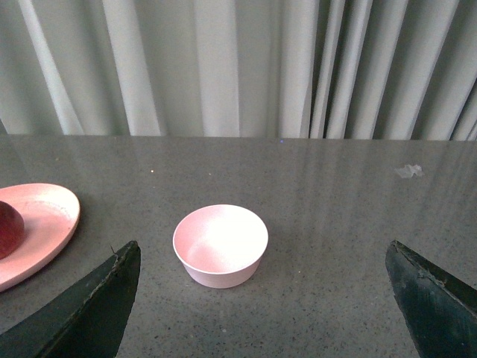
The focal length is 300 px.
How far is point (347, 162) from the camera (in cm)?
63.0
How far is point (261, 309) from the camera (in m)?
0.34
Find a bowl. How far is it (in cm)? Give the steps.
Position in the image: (220, 245)
Endpoints: (200, 209), (247, 280)
Span in the image = √((247 − 200)² + (280 − 209)²) = 85 px
Actual span ≈ 12.1 cm
Depth = focal length × actual span ÷ span in the image = 300 × 12.1 ÷ 85 = 42.7 cm
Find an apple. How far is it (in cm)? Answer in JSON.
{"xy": [9, 227], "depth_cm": 39.7}
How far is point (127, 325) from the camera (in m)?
0.33
